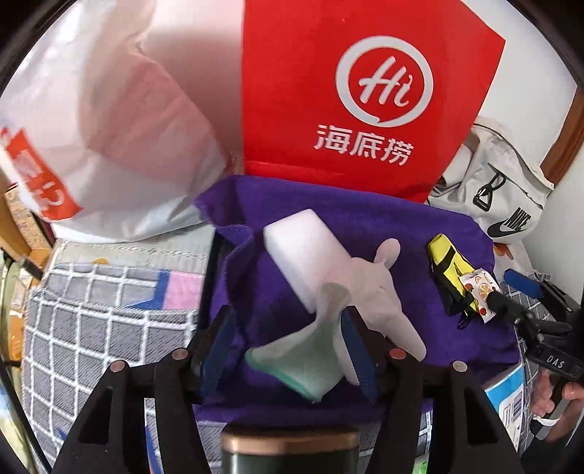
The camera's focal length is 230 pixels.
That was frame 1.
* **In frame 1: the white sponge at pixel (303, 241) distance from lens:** 18.3 centimeters.
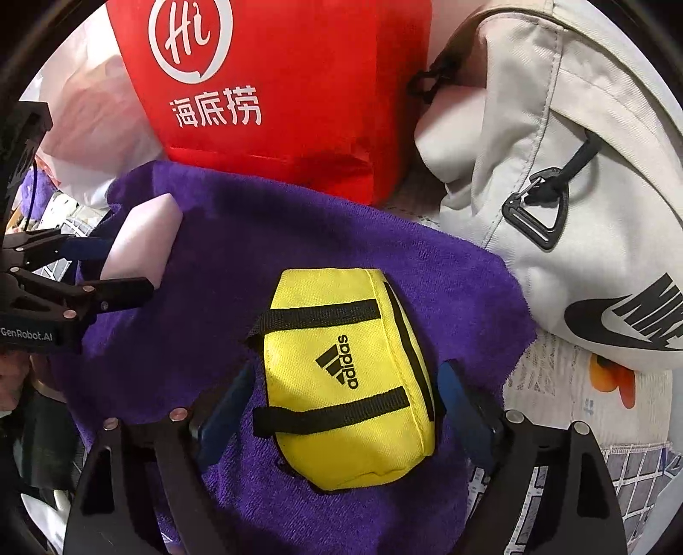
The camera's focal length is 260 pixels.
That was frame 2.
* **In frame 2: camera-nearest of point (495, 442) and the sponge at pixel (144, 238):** Point (495, 442).
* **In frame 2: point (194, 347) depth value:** 14.0 centimeters.
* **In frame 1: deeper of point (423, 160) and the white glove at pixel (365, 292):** Point (423, 160).
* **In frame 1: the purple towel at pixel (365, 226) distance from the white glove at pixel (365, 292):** 11.1 centimeters.
